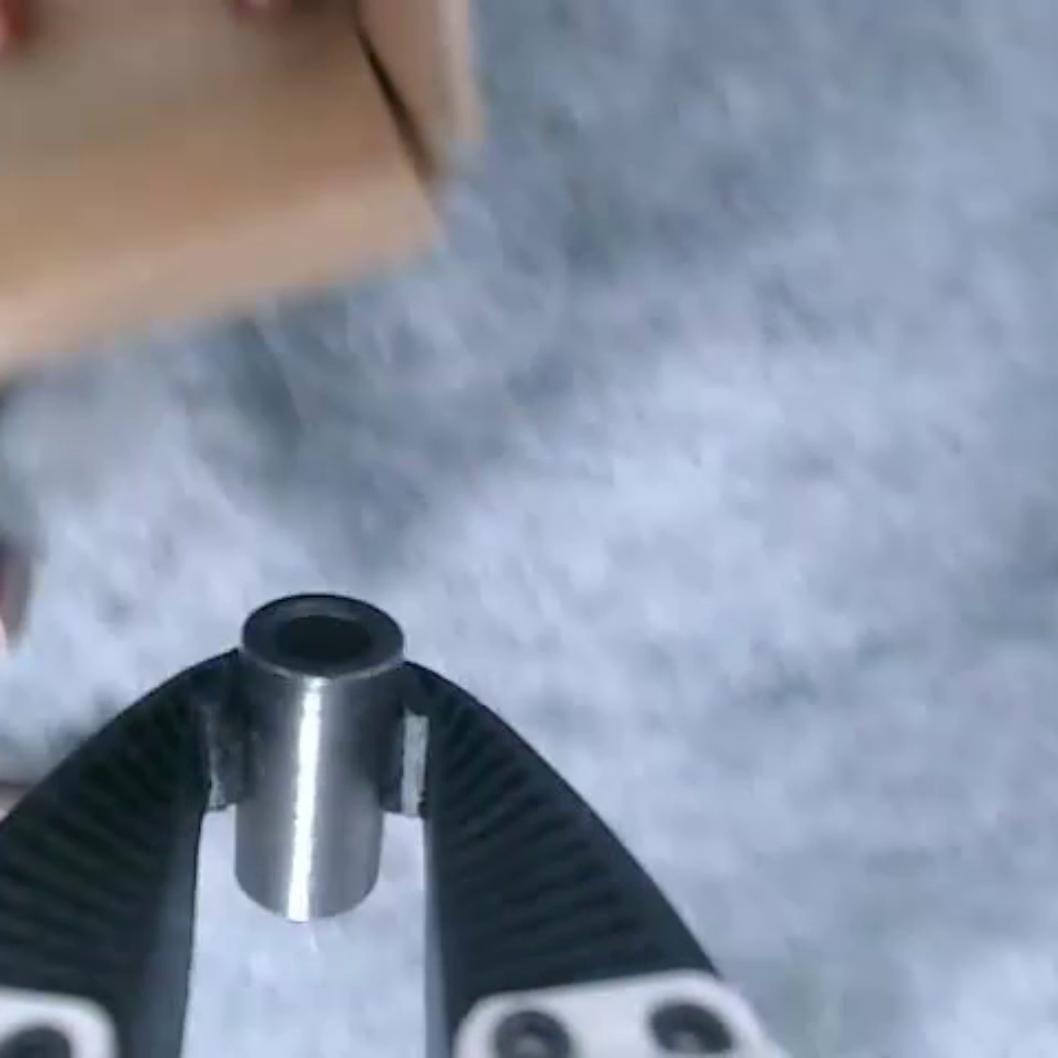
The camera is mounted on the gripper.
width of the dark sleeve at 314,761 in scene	25 millimetres
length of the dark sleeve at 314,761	39 millimetres
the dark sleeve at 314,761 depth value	110 millimetres
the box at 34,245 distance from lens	83 millimetres
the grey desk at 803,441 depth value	135 millimetres
